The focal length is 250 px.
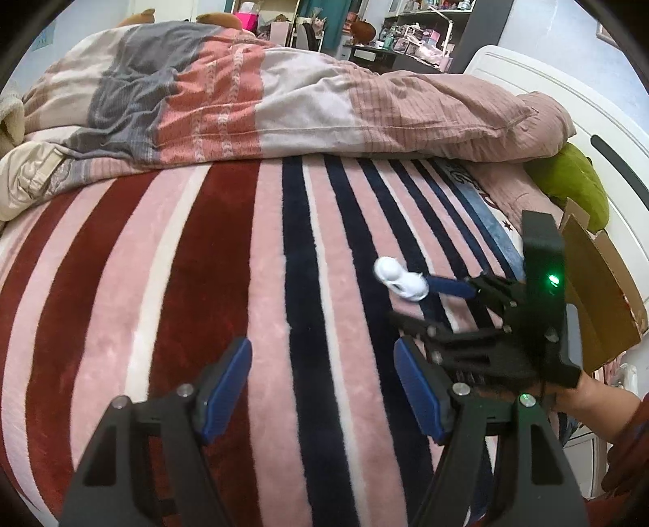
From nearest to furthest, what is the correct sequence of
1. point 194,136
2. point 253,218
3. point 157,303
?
point 157,303
point 253,218
point 194,136

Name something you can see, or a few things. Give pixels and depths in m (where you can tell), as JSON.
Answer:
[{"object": "green cushion", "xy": [575, 182]}, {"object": "bunched duvet", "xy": [308, 101], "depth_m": 0.314}, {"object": "white headboard", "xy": [609, 129]}]

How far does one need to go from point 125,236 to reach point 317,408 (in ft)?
0.809

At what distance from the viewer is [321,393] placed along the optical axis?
166 millimetres

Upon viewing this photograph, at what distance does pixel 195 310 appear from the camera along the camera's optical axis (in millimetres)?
178

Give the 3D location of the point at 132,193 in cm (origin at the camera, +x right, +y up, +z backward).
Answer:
(-24.4, 10.3, -23.7)

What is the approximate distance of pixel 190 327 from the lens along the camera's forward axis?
16.8cm

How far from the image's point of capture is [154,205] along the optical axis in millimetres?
234

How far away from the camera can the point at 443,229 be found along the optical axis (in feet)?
1.117

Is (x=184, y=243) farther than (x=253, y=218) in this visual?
No

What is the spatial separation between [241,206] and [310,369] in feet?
0.633

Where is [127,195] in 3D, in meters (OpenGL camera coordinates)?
(-0.250, 0.101, -0.234)

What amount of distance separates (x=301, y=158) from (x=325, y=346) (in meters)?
0.308

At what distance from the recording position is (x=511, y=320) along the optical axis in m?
0.148

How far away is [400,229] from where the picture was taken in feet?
1.021

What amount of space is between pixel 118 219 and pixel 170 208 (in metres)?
0.069

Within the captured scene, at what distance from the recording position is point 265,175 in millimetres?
318

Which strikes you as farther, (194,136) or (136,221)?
(194,136)
